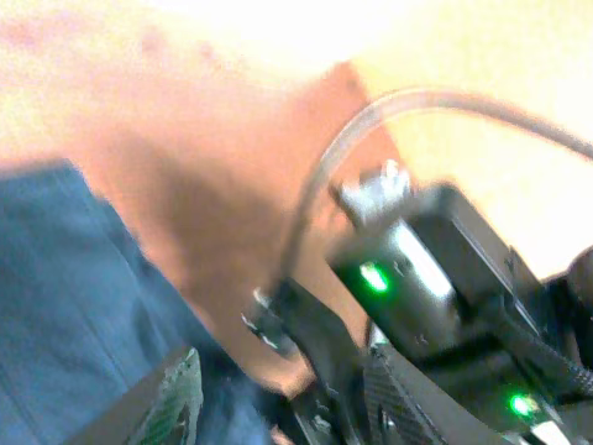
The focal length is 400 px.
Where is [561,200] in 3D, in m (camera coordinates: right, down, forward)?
(0.488, -0.040, 0.751)

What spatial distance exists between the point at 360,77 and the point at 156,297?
2.430ft

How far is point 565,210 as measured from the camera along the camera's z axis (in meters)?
0.751

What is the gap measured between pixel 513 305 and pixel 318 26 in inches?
27.30

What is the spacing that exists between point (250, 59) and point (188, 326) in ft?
1.394

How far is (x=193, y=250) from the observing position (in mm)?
352

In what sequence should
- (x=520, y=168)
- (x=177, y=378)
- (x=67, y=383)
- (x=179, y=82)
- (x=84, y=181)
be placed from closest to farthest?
(x=177, y=378), (x=67, y=383), (x=84, y=181), (x=179, y=82), (x=520, y=168)

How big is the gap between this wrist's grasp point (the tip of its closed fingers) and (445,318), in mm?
106

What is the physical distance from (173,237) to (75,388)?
141 mm

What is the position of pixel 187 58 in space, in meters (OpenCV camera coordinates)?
(-0.132, -0.197, 0.477)

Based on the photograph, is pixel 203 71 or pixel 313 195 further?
pixel 313 195

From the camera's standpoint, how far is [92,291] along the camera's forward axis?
27.0cm

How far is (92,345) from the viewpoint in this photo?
252mm

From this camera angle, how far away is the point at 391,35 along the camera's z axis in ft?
2.751

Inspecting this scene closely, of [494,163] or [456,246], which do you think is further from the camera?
[494,163]

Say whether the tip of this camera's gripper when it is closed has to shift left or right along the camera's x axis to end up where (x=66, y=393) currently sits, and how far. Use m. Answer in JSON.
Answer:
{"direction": "left", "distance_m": 0.132}

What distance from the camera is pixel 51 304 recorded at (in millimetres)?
248

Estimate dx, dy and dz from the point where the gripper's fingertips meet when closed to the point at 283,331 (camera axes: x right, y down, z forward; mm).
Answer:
(-4, 34, 153)

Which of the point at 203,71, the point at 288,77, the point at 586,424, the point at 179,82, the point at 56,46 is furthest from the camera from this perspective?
the point at 288,77

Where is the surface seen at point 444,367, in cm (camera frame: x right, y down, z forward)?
(6.9, 6.8, 19.0)

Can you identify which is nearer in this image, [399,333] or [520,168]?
[399,333]

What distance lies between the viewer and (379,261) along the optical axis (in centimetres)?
17.3

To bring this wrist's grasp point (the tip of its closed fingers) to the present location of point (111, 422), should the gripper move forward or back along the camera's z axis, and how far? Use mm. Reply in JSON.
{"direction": "back", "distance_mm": 36}

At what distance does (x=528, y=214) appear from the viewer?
783mm

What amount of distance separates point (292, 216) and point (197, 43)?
0.253 metres

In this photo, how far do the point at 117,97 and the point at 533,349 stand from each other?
0.374 m

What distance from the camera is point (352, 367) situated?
247 millimetres
